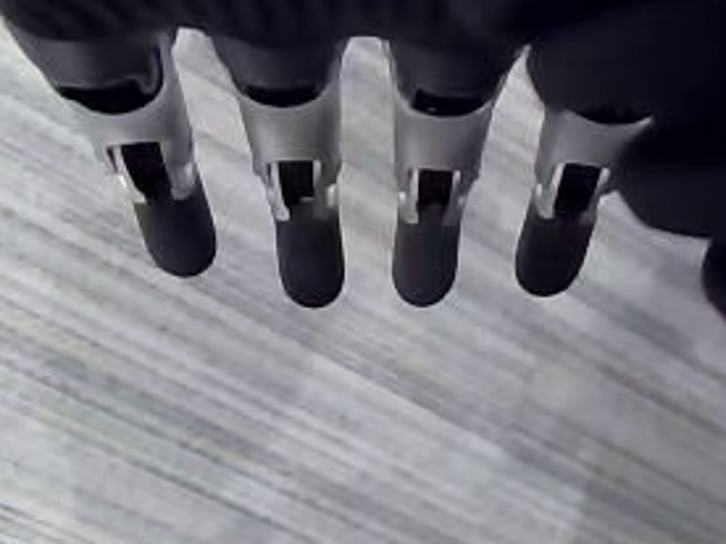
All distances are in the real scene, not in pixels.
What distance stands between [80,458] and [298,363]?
17.8 centimetres

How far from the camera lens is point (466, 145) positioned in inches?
5.29

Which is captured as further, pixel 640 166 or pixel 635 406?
pixel 635 406

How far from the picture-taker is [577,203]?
146mm

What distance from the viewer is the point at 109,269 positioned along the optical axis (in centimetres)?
65.0

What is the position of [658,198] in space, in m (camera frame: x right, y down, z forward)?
(0.023, -0.006, 0.060)

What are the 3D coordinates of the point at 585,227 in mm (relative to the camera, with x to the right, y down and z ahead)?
(45, -9, 159)

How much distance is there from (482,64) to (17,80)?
2.172 ft

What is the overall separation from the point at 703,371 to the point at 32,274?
0.61 metres

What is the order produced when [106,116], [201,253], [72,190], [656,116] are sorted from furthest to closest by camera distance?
[72,190], [201,253], [106,116], [656,116]

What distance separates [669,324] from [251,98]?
0.72 m

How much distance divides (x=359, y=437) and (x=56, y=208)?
0.29 meters

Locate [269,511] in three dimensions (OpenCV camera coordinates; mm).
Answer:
(-73, 189, 616)

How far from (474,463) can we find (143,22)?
2.065ft

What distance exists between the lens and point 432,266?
0.17m

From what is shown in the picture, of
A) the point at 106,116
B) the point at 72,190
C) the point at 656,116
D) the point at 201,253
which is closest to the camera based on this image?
the point at 656,116

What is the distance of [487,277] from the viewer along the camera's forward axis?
2.416ft

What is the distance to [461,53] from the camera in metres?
0.09

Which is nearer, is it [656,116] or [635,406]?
[656,116]

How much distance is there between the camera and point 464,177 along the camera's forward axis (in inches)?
5.77

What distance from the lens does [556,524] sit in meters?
0.67

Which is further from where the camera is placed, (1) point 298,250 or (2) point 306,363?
(2) point 306,363

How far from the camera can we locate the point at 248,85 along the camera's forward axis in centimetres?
11.8
